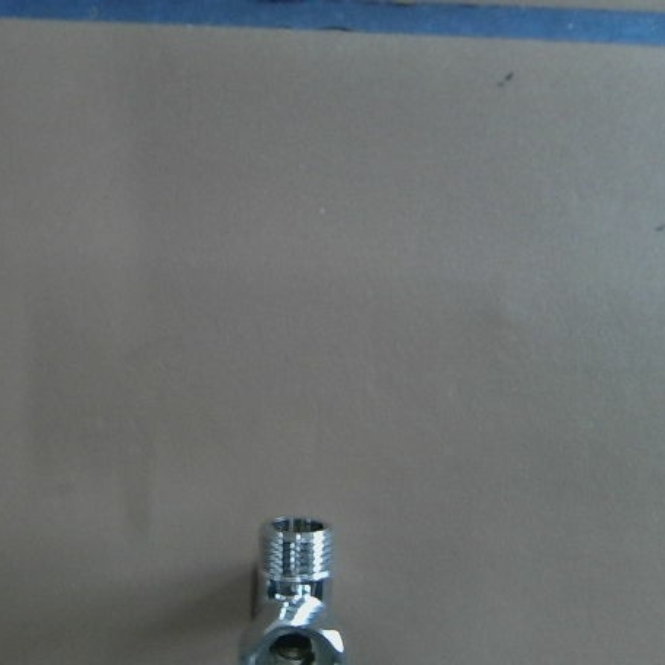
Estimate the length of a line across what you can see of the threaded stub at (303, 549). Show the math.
Physical size ≈ 1.8 cm
Opposite edges: (261, 549), (331, 549)
Size in pixels = 331 − 261 = 70 px
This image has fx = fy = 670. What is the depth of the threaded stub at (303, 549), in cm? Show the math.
Distance = focal length × physical size ÷ size in pixels = 670 × 1.8 ÷ 70 = 17.2 cm
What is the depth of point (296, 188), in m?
0.207
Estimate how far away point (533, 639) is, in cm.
20.7
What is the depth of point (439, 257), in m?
0.205
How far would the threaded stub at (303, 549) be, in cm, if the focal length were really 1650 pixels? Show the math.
Distance = focal length × physical size ÷ size in pixels = 1650 × 1.8 ÷ 70 = 42.4 cm
